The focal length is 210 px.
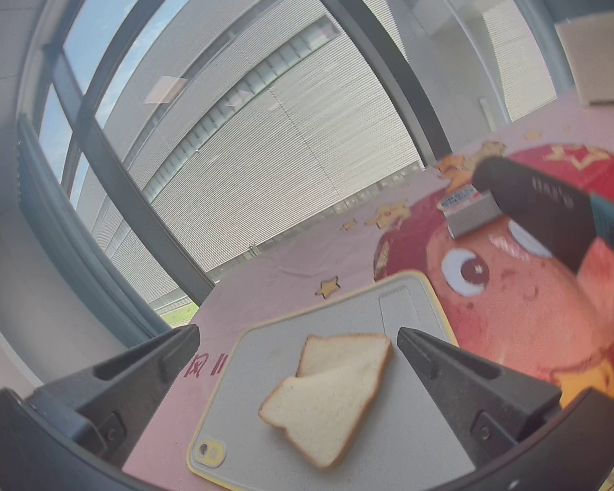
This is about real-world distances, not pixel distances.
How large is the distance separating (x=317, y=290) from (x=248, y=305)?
156mm

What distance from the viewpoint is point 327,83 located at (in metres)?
0.651

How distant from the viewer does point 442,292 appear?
0.172 m

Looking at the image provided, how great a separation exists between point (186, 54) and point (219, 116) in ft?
1.099

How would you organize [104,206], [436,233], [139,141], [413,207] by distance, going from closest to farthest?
[436,233], [413,207], [139,141], [104,206]

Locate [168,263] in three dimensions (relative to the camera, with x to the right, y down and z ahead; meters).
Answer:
(-0.804, 0.121, 1.108)

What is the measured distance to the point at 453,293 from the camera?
0.536 feet

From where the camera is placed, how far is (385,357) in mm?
148

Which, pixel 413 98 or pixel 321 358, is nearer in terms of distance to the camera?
pixel 321 358

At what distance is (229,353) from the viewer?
285 mm

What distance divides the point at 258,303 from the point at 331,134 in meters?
0.690

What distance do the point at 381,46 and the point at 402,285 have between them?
706 mm

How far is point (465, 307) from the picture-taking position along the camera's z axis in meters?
0.146

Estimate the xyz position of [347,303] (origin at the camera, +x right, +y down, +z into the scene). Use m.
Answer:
(0.045, 0.066, 0.237)

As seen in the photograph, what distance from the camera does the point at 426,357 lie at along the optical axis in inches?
3.04

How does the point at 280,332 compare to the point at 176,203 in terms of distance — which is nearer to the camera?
the point at 280,332

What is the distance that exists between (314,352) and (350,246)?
196mm

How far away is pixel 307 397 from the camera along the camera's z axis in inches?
5.74

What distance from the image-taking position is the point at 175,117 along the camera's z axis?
79.1 centimetres

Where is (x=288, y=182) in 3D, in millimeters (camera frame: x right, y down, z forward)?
(-80, -273, 894)

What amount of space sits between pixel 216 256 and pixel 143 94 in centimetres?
98.3

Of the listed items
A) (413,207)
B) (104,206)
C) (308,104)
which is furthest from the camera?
(104,206)
